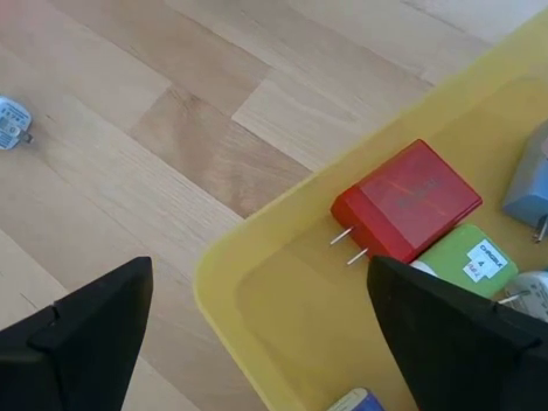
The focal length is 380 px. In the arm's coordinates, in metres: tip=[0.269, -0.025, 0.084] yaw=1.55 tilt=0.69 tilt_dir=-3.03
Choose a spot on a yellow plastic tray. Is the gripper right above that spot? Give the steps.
Yellow plastic tray: at (243, 274)
Spot straight below the gripper: (270, 302)
Offset right in the image ≈ -0.014 m
Offset up in the image ≈ 0.016 m
Image right, in the arm's axes = (cos(yaw), sin(yaw)) = (cos(1.55), sin(1.55)) = (0.021, 1.000)
Image up, in the arm's axes = (-sin(yaw), cos(yaw)) = (-1.000, 0.021)
Move = offset right · image right + offset up · image up = -0.014 · (0.021, 1.000) + 0.016 · (-1.000, 0.021) = (-0.016, -0.014) m
Target = tip + move = (0.269, -0.025) + (-0.016, -0.014) = (0.253, -0.039) m
Length of the move = √((-0.016)² + (-0.014)²) = 0.021 m
Lined up (within 0.02 m)? 0.021 ≥ 0.02, so no
